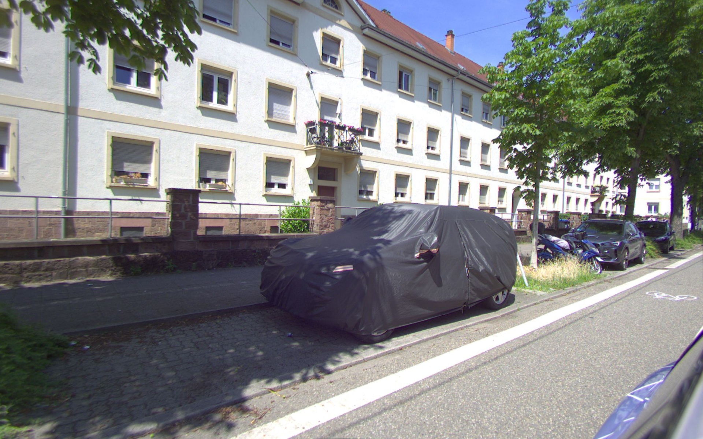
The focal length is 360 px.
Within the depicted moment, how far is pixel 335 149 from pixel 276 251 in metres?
12.1

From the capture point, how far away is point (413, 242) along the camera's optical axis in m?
4.67

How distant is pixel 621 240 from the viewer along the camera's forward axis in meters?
11.1

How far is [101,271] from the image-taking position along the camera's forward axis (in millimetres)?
6488

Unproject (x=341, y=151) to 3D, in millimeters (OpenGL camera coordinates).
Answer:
(-243, 2833, -16650)

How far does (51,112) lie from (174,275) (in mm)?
7769

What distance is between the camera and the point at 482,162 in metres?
26.2

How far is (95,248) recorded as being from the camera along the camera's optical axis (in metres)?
6.49

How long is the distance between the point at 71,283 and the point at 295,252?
13.5ft

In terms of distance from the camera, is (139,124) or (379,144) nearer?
(139,124)

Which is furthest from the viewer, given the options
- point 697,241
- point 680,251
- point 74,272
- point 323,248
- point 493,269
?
point 697,241

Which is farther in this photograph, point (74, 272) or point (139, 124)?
point (139, 124)

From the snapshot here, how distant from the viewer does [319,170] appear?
18933 mm

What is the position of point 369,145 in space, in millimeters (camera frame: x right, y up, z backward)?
(1164, 3523, -18963)

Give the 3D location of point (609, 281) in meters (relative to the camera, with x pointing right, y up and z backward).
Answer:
(6.59, -1.60, -9.10)

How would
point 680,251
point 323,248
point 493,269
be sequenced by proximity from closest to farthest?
point 323,248
point 493,269
point 680,251

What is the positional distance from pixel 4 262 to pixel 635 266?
52.1 feet

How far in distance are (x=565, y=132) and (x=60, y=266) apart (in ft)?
37.1

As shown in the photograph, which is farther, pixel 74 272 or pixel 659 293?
pixel 659 293

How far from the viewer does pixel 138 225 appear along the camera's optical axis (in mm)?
12182

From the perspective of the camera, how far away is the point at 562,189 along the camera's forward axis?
3604cm

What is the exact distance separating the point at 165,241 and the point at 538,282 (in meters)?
7.92

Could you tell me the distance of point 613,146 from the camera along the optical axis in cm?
1426
